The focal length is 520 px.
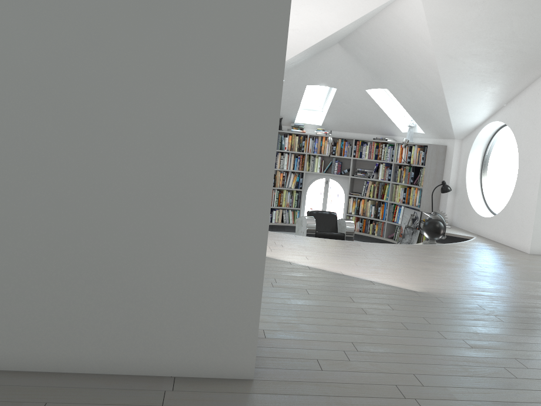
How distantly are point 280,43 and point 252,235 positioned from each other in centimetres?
87

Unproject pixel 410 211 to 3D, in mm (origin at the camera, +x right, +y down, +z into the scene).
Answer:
(2547, 149, 9442)

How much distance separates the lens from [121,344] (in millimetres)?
2387

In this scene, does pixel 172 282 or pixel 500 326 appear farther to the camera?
pixel 500 326

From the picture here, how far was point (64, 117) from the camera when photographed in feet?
7.33

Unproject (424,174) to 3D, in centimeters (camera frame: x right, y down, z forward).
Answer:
(272, -50, 910)

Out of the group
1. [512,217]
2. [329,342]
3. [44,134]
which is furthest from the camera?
[512,217]

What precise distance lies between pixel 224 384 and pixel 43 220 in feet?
3.57

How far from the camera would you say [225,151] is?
7.64 feet

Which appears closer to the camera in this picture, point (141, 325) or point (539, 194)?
point (141, 325)

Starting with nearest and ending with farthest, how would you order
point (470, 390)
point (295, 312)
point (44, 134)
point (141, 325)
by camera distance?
1. point (44, 134)
2. point (141, 325)
3. point (470, 390)
4. point (295, 312)

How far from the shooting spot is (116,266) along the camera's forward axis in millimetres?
2341

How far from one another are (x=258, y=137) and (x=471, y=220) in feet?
22.5

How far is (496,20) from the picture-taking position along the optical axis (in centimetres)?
572

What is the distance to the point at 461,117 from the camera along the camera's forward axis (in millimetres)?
8026

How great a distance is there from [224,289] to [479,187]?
7226 mm

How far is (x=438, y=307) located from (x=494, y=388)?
52.2 inches

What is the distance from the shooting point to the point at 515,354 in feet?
10.2

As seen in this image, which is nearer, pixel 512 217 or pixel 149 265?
pixel 149 265

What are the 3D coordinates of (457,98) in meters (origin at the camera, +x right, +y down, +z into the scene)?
(2.72, -1.52, 7.45)

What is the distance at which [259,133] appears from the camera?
7.66 ft

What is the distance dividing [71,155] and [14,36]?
1.77 feet

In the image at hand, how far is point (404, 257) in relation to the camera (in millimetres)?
5751
